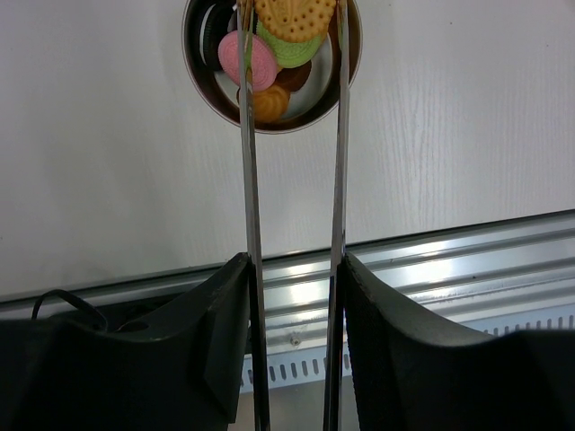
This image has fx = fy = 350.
Could you estimate how far the food seen at (262, 66) is from the camera? Use a full sentence.
=> The z-distance from the camera to the food seen at (262, 66) is 0.239 m.
Give me the depth of the lunch box seen at (288, 128). Use a full sentence.
=> The lunch box seen at (288, 128) sits 0.278 m from the camera.
Need depth of the spot at (271, 312) from the camera. Use a full sentence.
=> In camera coordinates, the spot at (271, 312) has a depth of 0.338 m.
Which of the spot at (32, 292) and the tan biscuit seen at (295, 19) is at the front, depth-wise? Use a full sentence.
=> For the spot at (32, 292) versus the tan biscuit seen at (295, 19), closer to the camera is the tan biscuit seen at (295, 19).
